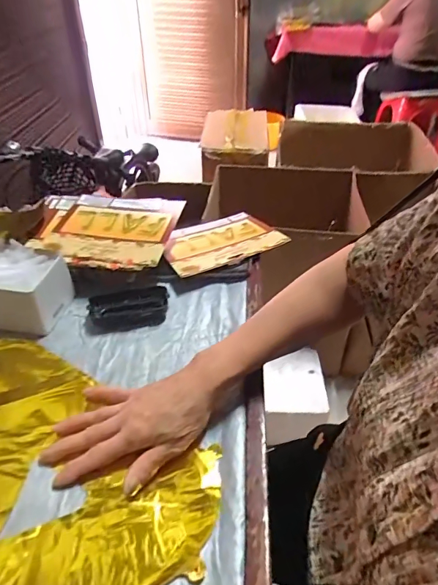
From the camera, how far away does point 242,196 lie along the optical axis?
141.2cm

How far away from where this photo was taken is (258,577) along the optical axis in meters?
0.332

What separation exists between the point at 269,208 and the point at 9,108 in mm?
1083

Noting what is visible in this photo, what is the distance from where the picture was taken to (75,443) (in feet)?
1.424

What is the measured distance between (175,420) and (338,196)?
1303 mm

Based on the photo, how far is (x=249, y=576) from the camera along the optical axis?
1.100 feet

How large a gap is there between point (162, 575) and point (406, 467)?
0.222m

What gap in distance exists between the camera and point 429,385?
0.271 meters

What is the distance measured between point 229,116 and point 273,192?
0.708 metres

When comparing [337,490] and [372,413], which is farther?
[337,490]

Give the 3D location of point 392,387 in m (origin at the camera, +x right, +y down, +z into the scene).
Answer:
(0.127, 0.069, 0.305)

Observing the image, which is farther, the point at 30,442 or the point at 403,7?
the point at 403,7

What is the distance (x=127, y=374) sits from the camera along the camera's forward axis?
1.674 feet

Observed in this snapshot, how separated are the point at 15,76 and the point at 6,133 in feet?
1.402

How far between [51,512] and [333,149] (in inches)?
70.23

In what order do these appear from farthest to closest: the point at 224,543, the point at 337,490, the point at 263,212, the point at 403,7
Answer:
the point at 403,7 → the point at 263,212 → the point at 337,490 → the point at 224,543

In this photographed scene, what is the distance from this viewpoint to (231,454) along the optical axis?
42.2 cm

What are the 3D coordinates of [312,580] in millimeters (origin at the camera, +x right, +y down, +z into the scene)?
(80, 247, 357)

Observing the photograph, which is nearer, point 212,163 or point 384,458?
point 384,458

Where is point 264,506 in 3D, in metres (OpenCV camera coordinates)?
(0.040, 0.192, 0.374)

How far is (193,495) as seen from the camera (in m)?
0.397

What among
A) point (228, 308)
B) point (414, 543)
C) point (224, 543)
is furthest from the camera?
point (228, 308)

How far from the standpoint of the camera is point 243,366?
436 mm
